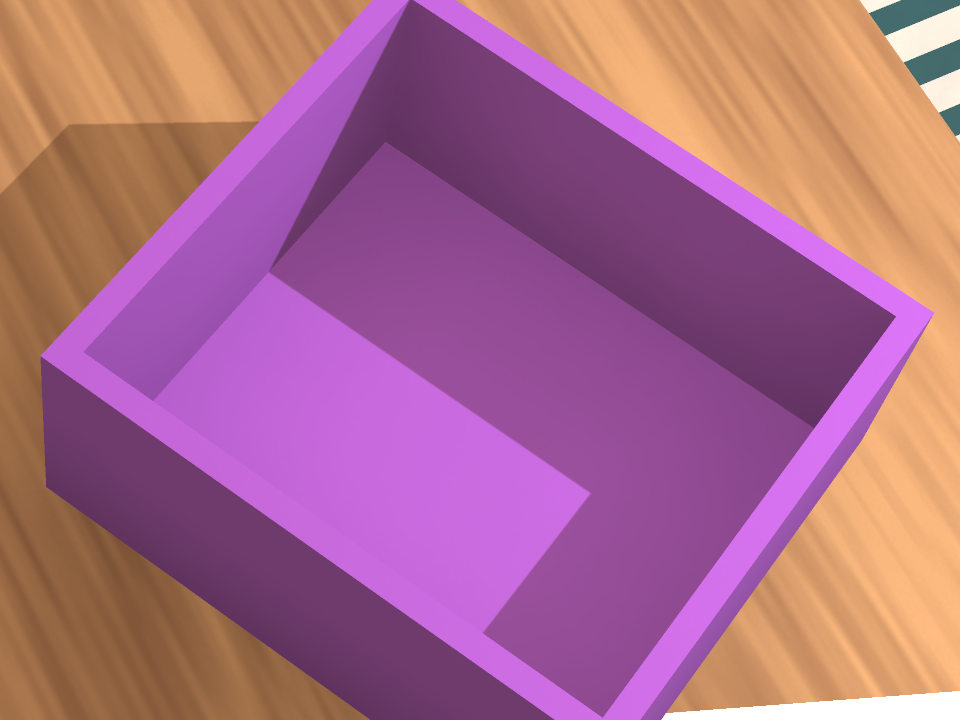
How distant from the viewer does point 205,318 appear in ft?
1.864

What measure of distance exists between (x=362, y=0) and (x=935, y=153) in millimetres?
141

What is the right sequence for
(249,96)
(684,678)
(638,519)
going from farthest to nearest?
(249,96) → (638,519) → (684,678)

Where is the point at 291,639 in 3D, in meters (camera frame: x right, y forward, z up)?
(-0.038, 0.540, -0.057)

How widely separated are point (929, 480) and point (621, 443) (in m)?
0.070

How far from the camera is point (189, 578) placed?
1.803ft

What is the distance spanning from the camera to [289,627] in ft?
1.757

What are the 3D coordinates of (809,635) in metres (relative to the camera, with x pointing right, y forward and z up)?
(0.071, 0.568, -0.059)

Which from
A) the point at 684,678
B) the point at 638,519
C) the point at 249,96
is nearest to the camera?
the point at 684,678

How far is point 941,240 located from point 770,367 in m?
0.066

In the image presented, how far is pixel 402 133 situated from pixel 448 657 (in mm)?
151

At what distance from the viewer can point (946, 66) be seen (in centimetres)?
145.3

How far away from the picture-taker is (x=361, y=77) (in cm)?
56.3

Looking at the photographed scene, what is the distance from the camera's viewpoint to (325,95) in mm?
549

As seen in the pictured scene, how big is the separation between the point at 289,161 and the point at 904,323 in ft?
0.431

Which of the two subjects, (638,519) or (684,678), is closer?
(684,678)

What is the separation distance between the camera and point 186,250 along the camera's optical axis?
529mm

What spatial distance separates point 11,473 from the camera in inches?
22.14

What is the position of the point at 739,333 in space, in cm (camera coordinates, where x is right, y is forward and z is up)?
(5.7, 57.8, 0.6)

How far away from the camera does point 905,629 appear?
1.874 feet

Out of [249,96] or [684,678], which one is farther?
[249,96]

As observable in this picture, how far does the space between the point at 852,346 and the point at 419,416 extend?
9.5 centimetres
